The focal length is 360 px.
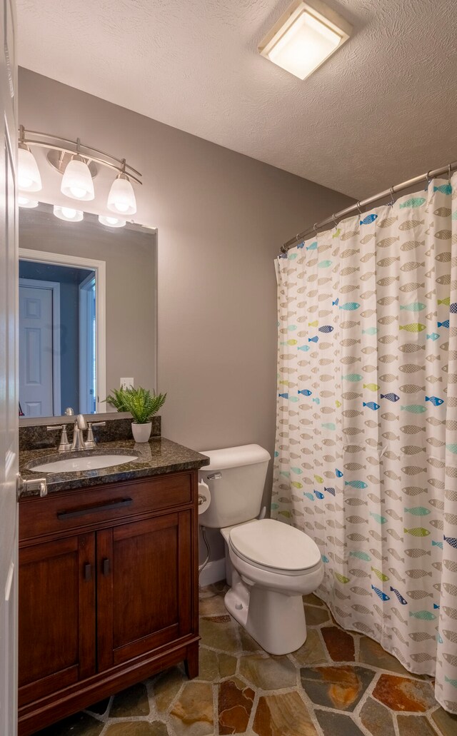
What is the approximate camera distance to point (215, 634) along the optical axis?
68.6 inches

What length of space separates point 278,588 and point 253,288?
5.24 ft

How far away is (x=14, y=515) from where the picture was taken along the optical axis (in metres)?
0.77

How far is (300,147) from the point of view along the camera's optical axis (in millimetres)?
2092

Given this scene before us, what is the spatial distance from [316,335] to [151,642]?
1595 millimetres

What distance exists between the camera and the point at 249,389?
2252 millimetres

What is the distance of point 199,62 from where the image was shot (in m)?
1.52

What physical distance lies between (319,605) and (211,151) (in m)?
2.61

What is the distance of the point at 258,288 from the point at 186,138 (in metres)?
0.91

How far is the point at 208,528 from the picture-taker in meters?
2.09

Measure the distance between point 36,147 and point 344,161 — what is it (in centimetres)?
171

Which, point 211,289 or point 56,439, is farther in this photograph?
point 211,289

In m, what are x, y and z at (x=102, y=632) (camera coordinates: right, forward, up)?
(-0.45, 1.29, -0.94)

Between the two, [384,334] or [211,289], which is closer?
[384,334]

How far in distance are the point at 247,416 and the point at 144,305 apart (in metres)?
0.91

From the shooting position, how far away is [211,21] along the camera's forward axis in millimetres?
1342

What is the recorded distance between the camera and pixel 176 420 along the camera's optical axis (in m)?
1.98

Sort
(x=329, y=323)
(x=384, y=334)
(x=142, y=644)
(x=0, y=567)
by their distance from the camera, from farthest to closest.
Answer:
(x=329, y=323)
(x=384, y=334)
(x=142, y=644)
(x=0, y=567)

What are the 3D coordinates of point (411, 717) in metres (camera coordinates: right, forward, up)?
(0.66, 1.31, -1.26)

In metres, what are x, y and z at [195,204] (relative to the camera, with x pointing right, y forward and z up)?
(-0.19, 2.03, 0.91)

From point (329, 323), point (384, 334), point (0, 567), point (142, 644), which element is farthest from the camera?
point (329, 323)

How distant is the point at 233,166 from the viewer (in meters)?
2.16

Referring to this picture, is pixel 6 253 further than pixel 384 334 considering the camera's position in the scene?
No
